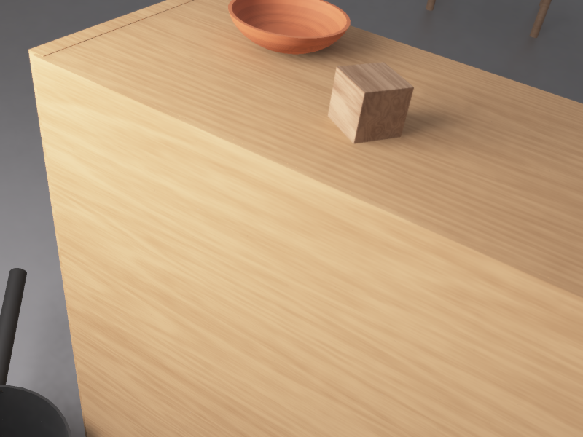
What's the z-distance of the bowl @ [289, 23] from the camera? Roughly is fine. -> 54 cm.
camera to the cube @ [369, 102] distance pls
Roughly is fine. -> 39 cm.
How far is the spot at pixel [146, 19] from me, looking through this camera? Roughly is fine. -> 52 cm.
